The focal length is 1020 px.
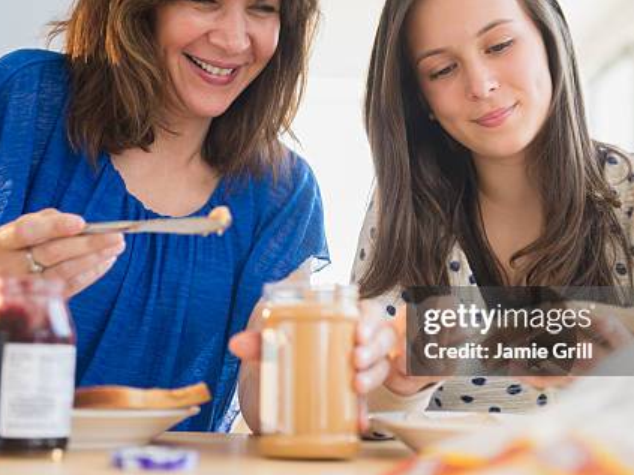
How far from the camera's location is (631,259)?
5.11 ft

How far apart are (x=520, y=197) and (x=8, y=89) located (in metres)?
0.85

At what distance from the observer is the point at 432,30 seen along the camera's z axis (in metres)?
1.63

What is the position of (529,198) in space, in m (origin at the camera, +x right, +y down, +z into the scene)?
(0.36, -0.07, 1.72)

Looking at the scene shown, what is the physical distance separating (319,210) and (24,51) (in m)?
0.54

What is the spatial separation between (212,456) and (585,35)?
7.70m

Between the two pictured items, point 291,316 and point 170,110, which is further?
point 170,110

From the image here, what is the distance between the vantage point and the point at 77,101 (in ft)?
5.22

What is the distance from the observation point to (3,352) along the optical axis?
2.60 feet

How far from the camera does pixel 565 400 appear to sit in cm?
65

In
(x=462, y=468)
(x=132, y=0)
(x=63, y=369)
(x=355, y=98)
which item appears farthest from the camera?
(x=355, y=98)

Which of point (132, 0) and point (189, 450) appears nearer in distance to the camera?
point (189, 450)

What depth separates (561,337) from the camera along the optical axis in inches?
61.5

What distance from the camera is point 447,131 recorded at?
1705 millimetres

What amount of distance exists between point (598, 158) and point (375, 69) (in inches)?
15.8

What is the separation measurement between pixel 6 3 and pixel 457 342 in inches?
82.7

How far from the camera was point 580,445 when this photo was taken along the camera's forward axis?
59 centimetres

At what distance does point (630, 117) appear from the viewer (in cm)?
782

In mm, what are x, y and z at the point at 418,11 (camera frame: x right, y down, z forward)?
(168, -373, 1670)

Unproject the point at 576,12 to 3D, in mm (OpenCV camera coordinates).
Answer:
(1906, -1653, 7444)

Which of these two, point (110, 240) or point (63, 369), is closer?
point (63, 369)

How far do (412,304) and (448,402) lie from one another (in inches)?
6.6

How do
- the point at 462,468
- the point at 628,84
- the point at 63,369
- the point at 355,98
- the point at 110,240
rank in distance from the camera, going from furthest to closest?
the point at 355,98 > the point at 628,84 > the point at 110,240 > the point at 63,369 > the point at 462,468
